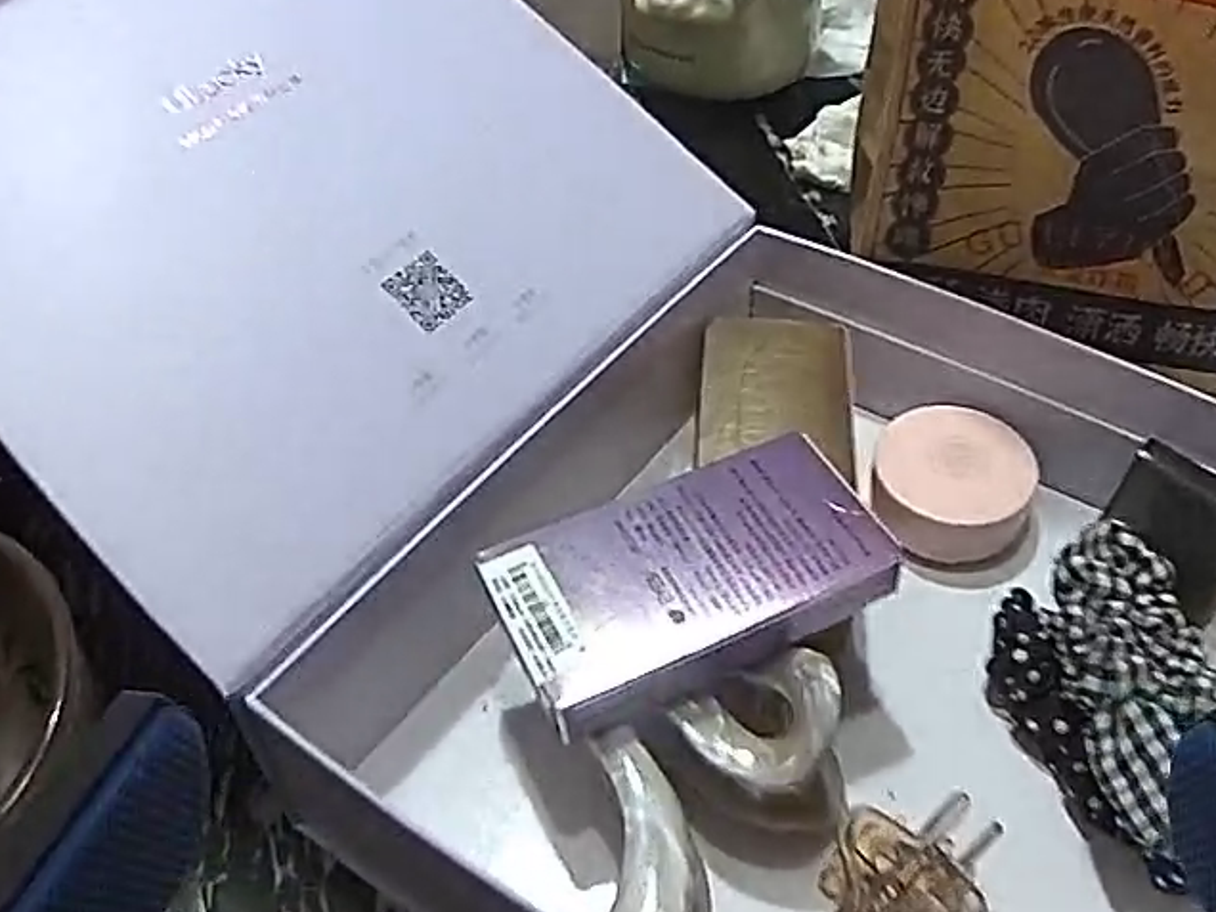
Question: I'm curious, which is larger in real life, the box lid or the purple carton at (635, 605)?
Answer: the box lid

Question: What horizontal direction, left or right, takes the purple carton at (635, 605) to the pink round compact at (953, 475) in this picture?
Answer: right

Question: Relative to the pink round compact, which way is the lilac box at (325, 345) in the photo: right or left?
Answer: left

Question: Versus the pink round compact, is the box lid further right or further left in the image?
Answer: left

Question: Which vertical direction in the image is the pink round compact from the box lid? Answer up or down.
Answer: down

Question: Please state whether the lilac box at (325, 345) is down or up from the purple carton at (635, 605) in the image frame.
Answer: up

